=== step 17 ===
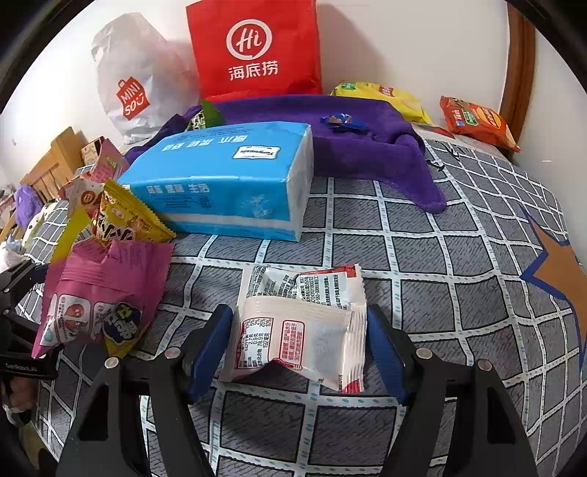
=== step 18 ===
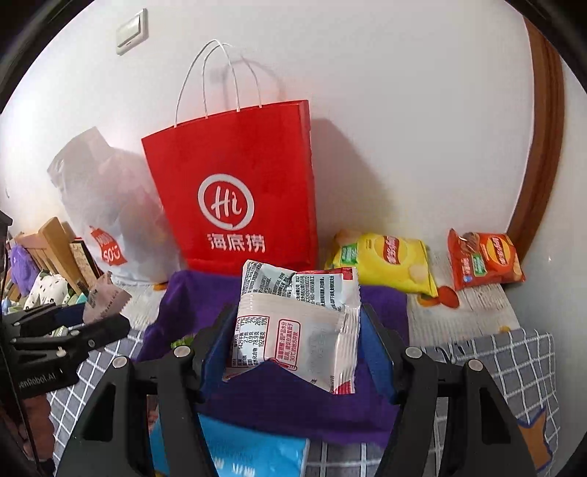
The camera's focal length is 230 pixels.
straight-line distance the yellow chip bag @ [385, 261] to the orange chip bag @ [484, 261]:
20.8cm
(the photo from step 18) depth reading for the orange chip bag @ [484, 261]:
31.3cm
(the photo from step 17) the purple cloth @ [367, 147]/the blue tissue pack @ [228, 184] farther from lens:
The purple cloth
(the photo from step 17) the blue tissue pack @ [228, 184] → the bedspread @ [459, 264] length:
15.9cm
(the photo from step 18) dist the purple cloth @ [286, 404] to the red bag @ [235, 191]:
26.5cm
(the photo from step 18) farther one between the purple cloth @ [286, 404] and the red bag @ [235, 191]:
The red bag
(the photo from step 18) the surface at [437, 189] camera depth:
34.3cm
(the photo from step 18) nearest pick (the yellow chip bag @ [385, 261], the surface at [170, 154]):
The surface at [170, 154]
